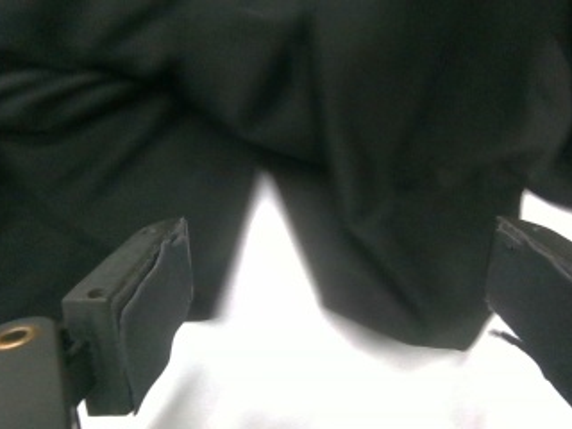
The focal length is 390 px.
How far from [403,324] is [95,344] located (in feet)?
0.29

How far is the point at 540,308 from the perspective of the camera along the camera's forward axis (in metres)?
0.07

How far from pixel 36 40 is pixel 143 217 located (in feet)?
0.25

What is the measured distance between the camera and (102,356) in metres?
0.07

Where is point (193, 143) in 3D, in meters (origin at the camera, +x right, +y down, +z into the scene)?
(-0.035, -0.027, 0.148)

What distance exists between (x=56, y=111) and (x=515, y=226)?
0.16m

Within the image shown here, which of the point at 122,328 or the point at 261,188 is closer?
the point at 122,328

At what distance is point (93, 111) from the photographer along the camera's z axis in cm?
15.1

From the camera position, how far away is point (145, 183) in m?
0.14

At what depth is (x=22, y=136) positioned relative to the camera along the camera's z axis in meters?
0.14

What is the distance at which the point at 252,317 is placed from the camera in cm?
12.5

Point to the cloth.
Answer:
(385, 269)

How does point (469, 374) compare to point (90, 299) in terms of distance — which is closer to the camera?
point (90, 299)

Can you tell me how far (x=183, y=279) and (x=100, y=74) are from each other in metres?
0.10

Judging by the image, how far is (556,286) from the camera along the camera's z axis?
6.7 centimetres

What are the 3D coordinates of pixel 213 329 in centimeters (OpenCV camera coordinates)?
(-2.2, 3.6, 12.2)

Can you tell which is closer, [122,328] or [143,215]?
[122,328]

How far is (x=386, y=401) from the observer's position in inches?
4.60
